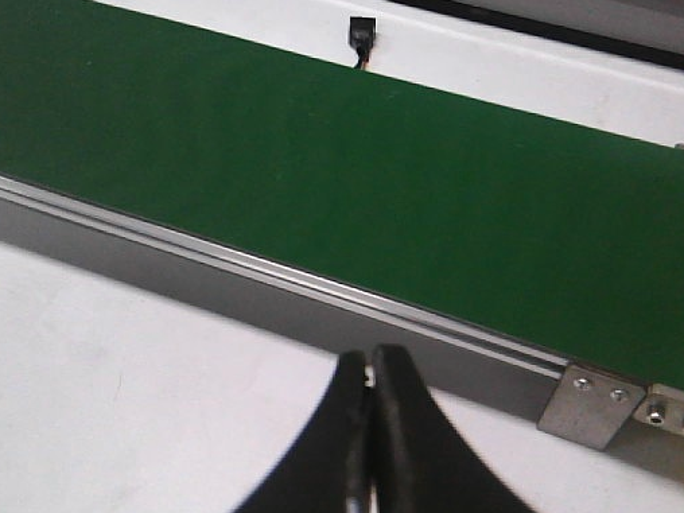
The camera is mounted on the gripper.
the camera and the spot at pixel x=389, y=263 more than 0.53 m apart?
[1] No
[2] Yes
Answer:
[1] No
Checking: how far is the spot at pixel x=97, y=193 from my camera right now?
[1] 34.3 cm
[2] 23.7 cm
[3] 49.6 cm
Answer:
[1] 34.3 cm
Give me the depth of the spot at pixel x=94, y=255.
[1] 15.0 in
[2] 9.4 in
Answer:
[1] 15.0 in
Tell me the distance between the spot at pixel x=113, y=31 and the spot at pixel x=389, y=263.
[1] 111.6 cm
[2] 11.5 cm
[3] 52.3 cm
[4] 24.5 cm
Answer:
[4] 24.5 cm
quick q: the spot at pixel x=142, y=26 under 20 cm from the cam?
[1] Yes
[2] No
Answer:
[2] No
